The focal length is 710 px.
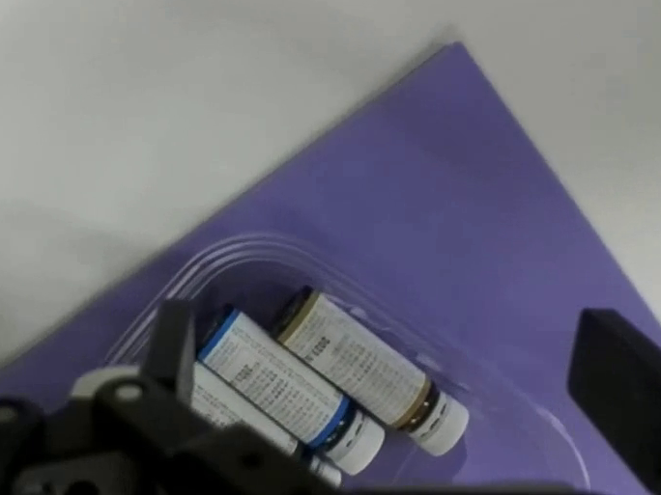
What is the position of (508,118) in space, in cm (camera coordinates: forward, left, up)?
(27.5, -6.6, 4.9)

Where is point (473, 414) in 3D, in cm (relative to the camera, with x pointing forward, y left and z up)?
(28.5, -5.5, -6.6)

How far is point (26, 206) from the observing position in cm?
27.4

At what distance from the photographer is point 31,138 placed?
272mm

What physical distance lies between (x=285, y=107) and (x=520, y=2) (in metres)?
0.094

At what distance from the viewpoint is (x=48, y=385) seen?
0.919 ft

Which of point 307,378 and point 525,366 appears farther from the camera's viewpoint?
point 525,366

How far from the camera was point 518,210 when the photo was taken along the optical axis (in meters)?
0.279

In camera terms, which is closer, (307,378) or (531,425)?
(307,378)

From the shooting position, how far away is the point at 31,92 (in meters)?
0.270

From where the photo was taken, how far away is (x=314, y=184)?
0.906ft

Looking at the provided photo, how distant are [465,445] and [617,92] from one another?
14.6 centimetres

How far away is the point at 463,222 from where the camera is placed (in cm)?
27.9

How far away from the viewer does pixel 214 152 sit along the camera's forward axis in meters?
0.274

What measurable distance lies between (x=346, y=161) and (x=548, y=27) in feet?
0.290

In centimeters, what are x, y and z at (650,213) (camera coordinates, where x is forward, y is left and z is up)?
(28.0, -11.8, 1.3)

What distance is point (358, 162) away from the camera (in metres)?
0.276

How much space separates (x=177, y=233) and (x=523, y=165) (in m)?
0.135

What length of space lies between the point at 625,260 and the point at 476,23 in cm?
10.5

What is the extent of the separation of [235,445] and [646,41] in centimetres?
24.2
